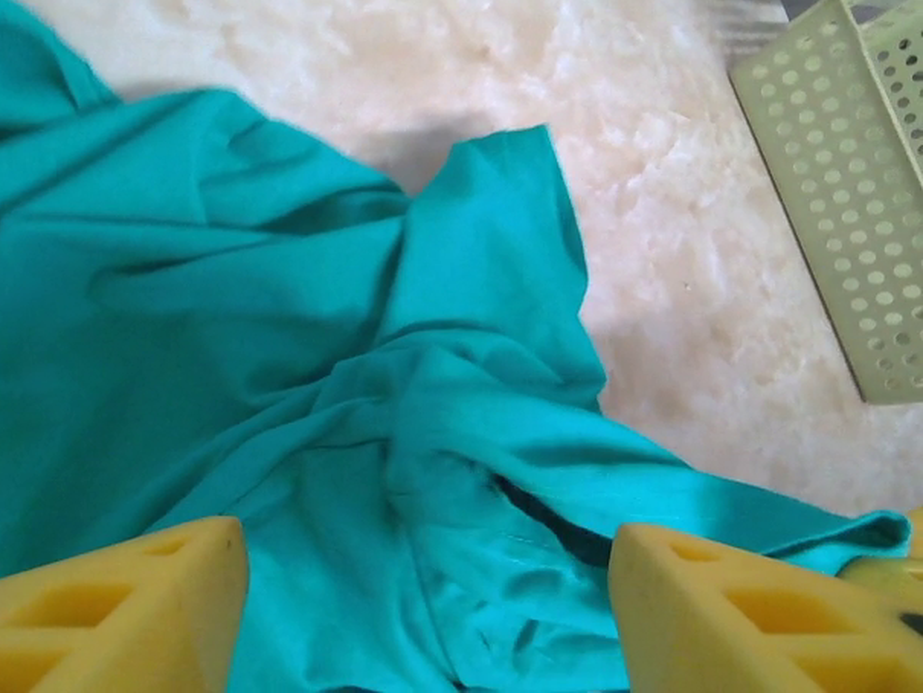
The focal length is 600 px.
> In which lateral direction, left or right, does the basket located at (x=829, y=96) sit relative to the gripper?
right
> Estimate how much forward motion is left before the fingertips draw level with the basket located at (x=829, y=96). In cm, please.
35.4 cm
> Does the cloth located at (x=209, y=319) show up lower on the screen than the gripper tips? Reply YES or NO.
NO
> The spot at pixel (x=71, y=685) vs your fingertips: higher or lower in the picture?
lower
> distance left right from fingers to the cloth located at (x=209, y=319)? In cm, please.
left by 6.4 cm
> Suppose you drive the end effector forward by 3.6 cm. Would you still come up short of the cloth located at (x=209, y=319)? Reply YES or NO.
YES
